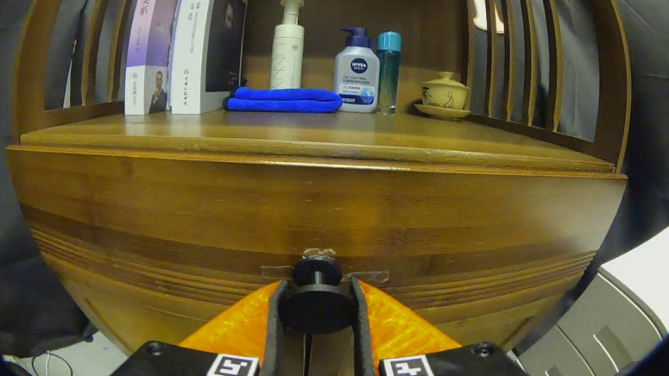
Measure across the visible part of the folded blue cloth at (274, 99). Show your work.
True size ≈ 13.1 cm
Edge pixels: (228, 99), (341, 101)
Size in the image = √((341 - 228)² + (101 - 99)²) = 113 px
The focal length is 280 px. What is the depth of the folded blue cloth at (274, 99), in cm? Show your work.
Distance = focal length × true size / size in the image = 280 × 13.1 / 113 = 32.5 cm
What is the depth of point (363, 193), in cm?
14.4
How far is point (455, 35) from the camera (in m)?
0.453
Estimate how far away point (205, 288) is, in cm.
15.7
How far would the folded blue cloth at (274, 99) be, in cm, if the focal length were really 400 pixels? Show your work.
Distance = focal length × true size / size in the image = 400 × 13.1 / 113 = 46.4 cm
